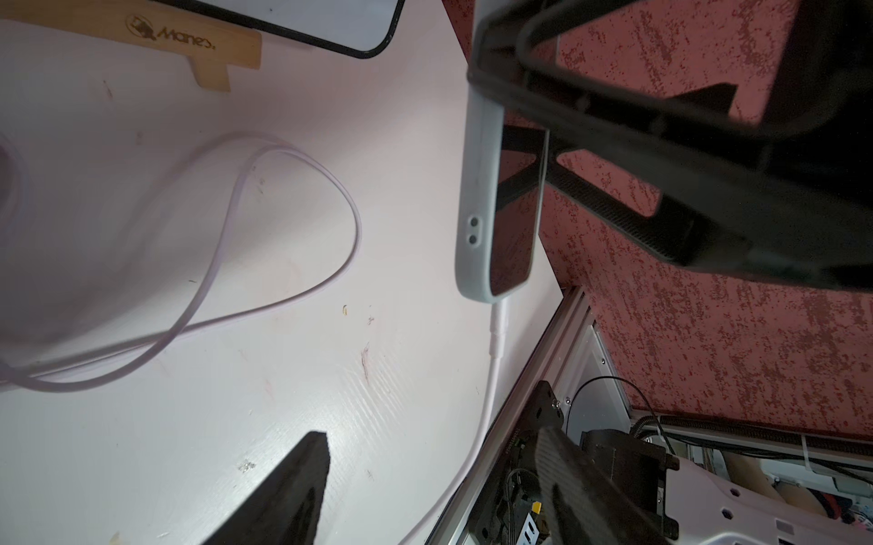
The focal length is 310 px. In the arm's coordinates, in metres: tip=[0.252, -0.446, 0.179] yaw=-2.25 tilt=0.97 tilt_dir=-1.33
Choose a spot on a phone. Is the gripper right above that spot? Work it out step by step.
Phone: pixel (495, 188)
Where the gripper would land: (277, 394)
Offset right in the image ~ -0.006 m (as if seen from straight overhead; perspective puts the point's pixel right of the landing spot)
Offset up in the image ~ 0.067 m
Image right, in the arm's axes = (cos(yaw), sin(yaw)) = (cos(-2.25), sin(-2.25)) = (-0.628, -0.778)
Image up, in the arm's axes = (-sin(yaw), cos(yaw)) = (0.778, -0.628)
Move = offset right * image right + offset up * image up = -0.006 * (-0.628, -0.778) + 0.067 * (0.778, -0.628) = (0.056, -0.037) m
New position = tip + move = (0.252, -0.446) + (0.056, -0.037) = (0.308, -0.483) m
Length of the move = sqrt(0.056**2 + (-0.037)**2) = 0.067 m
Lined up (within 0.02 m)? 0.067 >= 0.02, so no
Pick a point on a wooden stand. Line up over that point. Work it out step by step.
Wooden stand: pixel (213, 42)
Where the gripper would land: (277, 394)
Offset right in the image ~ -0.070 m
Offset up in the image ~ 0.186 m
Image right, in the arm's axes = (cos(yaw), sin(yaw)) = (cos(-2.25), sin(-2.25)) = (-0.628, -0.778)
Image up, in the arm's axes = (-sin(yaw), cos(yaw)) = (0.778, -0.628)
Move = offset right * image right + offset up * image up = -0.070 * (-0.628, -0.778) + 0.186 * (0.778, -0.628) = (0.189, -0.062) m
New position = tip + move = (0.252, -0.446) + (0.189, -0.062) = (0.441, -0.508) m
Length of the move = sqrt(0.189**2 + (-0.062)**2) = 0.199 m
Lined up to begin with (within 0.02 m)? 0.199 >= 0.02, so no
